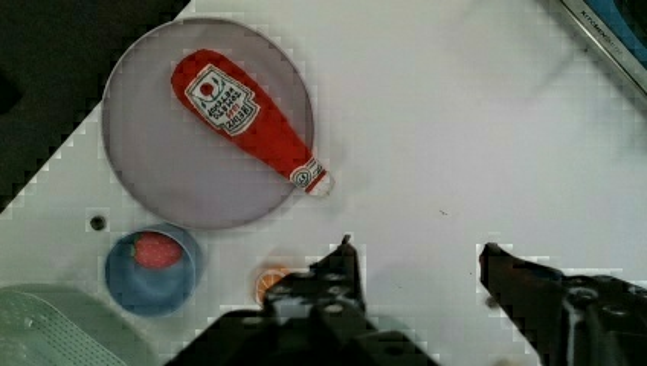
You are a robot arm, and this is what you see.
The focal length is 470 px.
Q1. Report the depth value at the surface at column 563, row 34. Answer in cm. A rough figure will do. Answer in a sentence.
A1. The surface at column 563, row 34 sits 55cm from the camera.

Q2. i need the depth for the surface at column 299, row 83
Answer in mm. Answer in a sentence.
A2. From the lens, the surface at column 299, row 83 is about 540mm away.

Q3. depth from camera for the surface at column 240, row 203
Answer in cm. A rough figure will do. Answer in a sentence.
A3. The surface at column 240, row 203 appears at a camera distance of 54cm.

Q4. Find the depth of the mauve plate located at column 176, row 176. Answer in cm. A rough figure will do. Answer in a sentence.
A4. The estimated depth of the mauve plate located at column 176, row 176 from the camera is 54cm.

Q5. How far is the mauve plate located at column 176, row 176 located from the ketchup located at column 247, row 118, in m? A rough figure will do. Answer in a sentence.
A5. A straight line from the mauve plate located at column 176, row 176 to the ketchup located at column 247, row 118 would be 0.11m long.

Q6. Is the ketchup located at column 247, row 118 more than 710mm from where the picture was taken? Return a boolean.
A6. false

